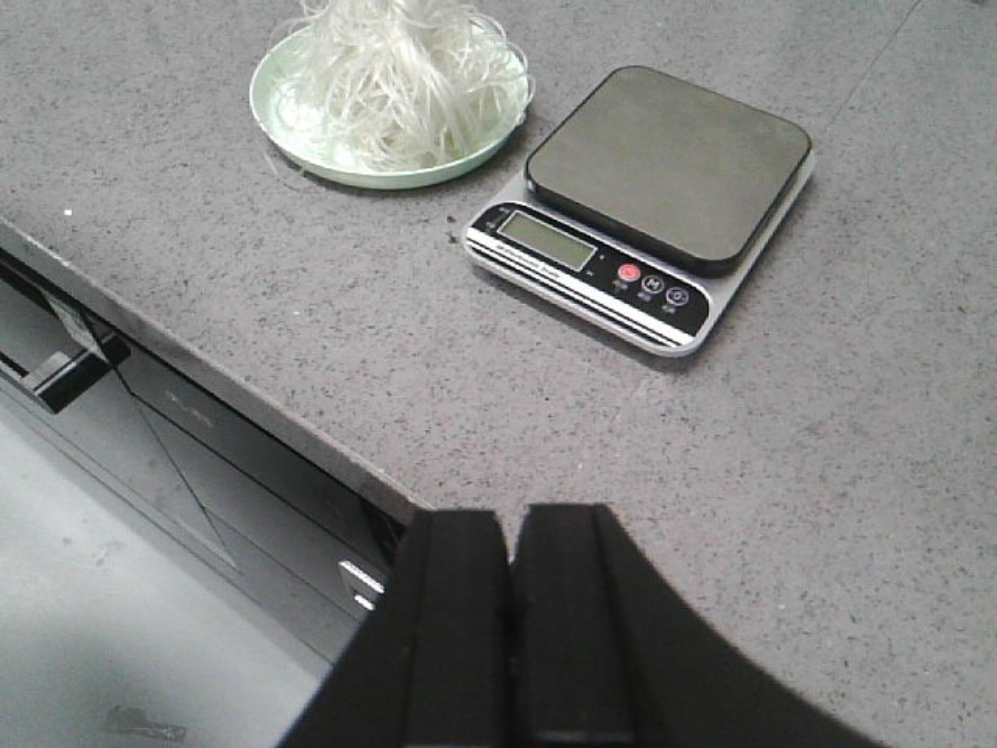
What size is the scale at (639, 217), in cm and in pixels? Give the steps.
Physical span: about 14.1 cm
Opposite edges: (548, 137), (750, 267)
Span in pixels = sqrt((750 - 548)^2 + (267 - 137)^2) = 240 px
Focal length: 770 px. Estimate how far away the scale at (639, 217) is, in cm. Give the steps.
Depth = focal length * physical span / span in pixels = 770 * 14.1 / 240 = 45.2 cm
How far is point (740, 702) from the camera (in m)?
0.071
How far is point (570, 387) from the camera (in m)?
0.398
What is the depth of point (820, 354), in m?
0.417
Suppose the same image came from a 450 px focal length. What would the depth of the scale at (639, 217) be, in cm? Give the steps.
Depth = focal length * physical span / span in pixels = 450 * 14.1 / 240 = 26.4 cm
